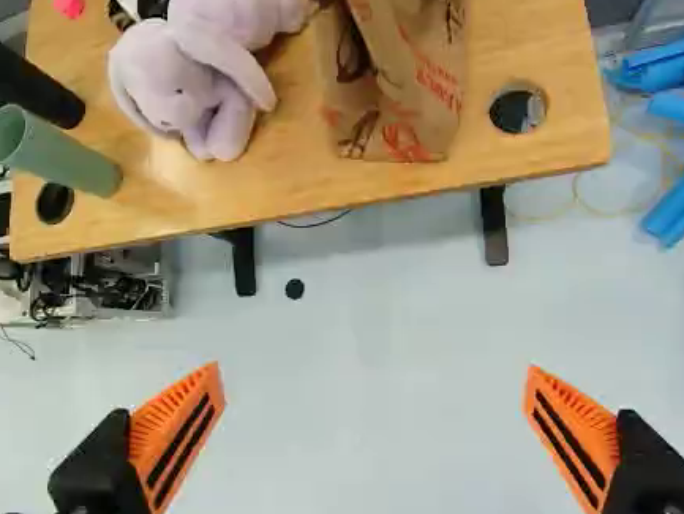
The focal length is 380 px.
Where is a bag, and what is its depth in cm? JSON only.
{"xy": [379, 26], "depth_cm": 30.7}
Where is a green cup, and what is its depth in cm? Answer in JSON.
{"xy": [21, 143], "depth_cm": 51.5}
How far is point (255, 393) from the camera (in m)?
1.330
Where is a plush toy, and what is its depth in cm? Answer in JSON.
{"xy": [185, 73], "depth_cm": 48.0}
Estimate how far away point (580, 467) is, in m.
0.132
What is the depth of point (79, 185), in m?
0.625
